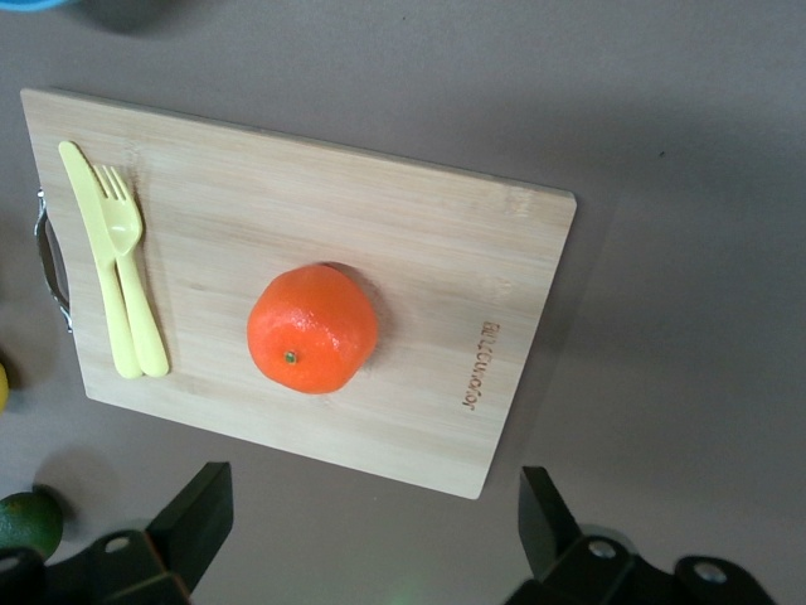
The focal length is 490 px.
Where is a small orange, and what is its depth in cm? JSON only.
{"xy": [311, 328], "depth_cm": 26.5}
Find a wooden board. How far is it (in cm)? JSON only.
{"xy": [451, 251], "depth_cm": 28.6}
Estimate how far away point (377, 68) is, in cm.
26.0
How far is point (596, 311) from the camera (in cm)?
30.2
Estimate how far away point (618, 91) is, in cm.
24.6
